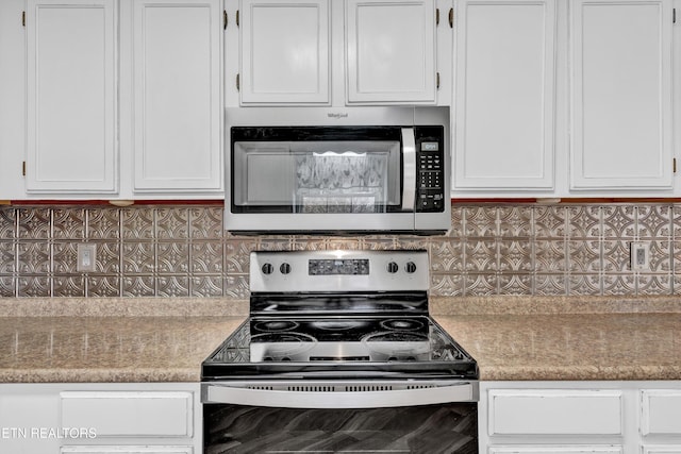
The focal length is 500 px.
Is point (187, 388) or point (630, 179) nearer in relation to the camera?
point (187, 388)

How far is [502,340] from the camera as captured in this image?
1.50 meters

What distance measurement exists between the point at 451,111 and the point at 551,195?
0.43m

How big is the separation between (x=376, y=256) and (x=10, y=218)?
57.0 inches

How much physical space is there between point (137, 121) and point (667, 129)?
5.73 feet

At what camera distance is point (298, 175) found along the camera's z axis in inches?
63.0

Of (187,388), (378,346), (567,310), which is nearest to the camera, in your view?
(187,388)

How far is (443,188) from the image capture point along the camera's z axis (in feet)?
5.23

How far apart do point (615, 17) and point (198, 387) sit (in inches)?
67.8

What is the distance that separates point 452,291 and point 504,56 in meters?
0.89

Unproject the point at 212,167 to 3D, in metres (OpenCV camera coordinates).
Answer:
(-0.42, -0.20, 1.64)

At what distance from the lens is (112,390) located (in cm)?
122

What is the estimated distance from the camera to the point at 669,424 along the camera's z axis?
4.05 ft

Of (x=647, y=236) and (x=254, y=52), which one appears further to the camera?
(x=647, y=236)

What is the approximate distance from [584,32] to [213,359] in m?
1.55

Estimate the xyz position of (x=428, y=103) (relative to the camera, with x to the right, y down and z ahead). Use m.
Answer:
(0.29, -0.41, 1.64)

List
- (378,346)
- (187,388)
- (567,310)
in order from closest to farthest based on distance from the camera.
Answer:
(187,388), (378,346), (567,310)

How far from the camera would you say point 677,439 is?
4.07 feet

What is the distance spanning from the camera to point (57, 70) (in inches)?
64.2

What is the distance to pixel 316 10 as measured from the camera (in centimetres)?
164

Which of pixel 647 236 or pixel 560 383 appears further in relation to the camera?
pixel 647 236

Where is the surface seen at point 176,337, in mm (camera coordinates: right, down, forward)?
(-516, 348, 1556)

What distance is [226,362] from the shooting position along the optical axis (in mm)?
1249
